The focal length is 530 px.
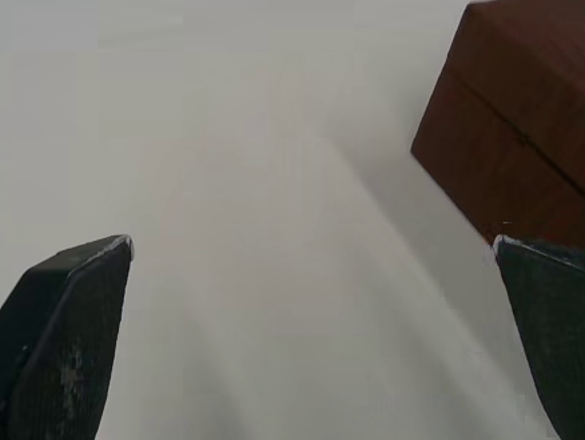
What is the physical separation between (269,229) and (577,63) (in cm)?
12.5

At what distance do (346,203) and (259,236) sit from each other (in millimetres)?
43

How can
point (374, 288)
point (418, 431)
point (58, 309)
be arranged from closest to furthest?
point (58, 309), point (418, 431), point (374, 288)

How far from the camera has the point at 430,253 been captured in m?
0.222

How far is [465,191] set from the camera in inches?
8.95

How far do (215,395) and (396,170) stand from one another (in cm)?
13.2

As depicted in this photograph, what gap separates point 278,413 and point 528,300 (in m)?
0.106

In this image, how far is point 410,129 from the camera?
0.265m

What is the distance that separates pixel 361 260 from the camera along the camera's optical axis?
0.709ft

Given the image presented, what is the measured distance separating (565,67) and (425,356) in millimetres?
107

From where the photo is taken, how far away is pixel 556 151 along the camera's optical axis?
0.581 ft

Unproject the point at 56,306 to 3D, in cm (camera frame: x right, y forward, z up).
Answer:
(-3.0, 6.6, -1.1)

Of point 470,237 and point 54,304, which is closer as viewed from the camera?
point 54,304

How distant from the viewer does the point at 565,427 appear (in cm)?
8.2

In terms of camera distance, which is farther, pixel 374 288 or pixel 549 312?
pixel 374 288

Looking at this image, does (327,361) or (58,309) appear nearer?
(58,309)

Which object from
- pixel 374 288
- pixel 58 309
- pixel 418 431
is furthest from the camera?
pixel 374 288

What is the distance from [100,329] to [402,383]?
0.429 ft

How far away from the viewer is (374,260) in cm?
21.7

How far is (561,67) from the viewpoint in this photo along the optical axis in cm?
16.8

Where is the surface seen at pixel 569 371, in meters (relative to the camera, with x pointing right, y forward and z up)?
(0.041, 0.080, -0.022)

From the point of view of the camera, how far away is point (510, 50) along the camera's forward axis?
17.8cm

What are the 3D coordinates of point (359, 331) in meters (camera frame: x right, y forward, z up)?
(0.025, 0.197, -0.040)
